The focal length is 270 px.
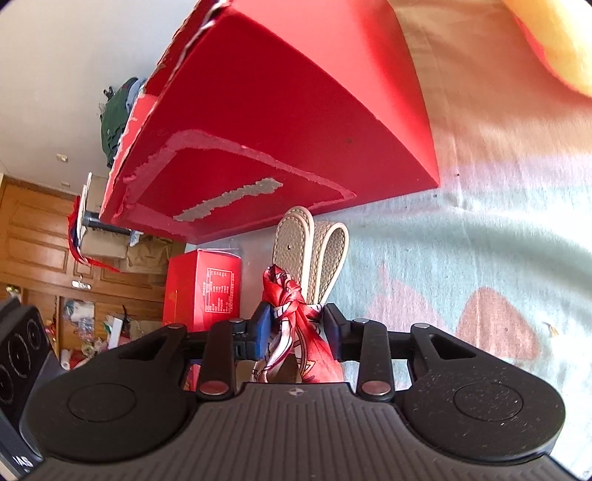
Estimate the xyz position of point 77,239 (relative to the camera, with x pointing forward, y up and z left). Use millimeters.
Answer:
(836, -1, 880)

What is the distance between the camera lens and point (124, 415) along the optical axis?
3.9 cm

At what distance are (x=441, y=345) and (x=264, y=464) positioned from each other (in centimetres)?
6.5

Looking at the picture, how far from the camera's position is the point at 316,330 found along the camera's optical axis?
0.119 m

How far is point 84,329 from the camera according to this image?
1548 millimetres

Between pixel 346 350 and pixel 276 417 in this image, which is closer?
pixel 276 417

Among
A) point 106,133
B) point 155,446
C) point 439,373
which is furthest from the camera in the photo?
point 106,133

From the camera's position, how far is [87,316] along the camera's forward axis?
1579mm

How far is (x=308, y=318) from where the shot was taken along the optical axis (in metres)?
0.120

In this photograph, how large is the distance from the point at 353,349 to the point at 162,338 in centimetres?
6.5

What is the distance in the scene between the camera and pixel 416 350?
2.90 inches

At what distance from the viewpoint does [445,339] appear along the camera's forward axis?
0.244 ft

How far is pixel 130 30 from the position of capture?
45.0 cm

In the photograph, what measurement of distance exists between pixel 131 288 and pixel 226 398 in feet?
7.211

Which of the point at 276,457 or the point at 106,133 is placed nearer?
the point at 276,457

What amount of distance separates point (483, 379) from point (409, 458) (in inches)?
1.21

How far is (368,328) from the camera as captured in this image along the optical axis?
0.288 ft

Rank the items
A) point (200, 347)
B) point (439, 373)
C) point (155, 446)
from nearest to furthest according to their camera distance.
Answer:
point (155, 446) → point (439, 373) → point (200, 347)

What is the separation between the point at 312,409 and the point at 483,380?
0.137 feet

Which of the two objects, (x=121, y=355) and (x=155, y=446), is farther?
(x=121, y=355)

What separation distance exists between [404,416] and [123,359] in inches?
2.79

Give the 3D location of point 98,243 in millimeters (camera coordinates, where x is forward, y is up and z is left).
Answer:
(881, -17, 794)

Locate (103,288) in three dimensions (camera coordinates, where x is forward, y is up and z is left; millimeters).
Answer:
(1665, -371, 1468)
